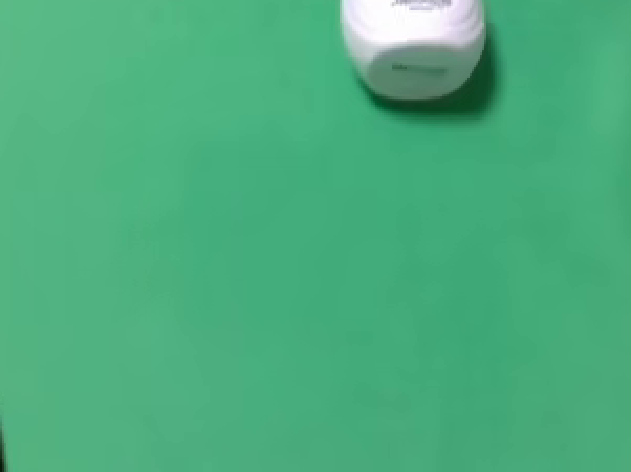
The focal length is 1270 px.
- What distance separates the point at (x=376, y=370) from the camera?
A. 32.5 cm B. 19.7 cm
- A. 32.5 cm
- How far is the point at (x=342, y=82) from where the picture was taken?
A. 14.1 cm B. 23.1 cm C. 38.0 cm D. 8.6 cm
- C. 38.0 cm
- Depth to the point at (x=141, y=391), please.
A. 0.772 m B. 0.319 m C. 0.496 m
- B. 0.319 m
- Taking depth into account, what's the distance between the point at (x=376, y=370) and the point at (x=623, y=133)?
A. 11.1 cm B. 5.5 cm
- A. 11.1 cm
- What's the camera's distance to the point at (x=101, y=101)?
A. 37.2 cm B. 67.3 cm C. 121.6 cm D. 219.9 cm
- A. 37.2 cm
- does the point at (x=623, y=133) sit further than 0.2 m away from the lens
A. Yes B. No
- A. Yes
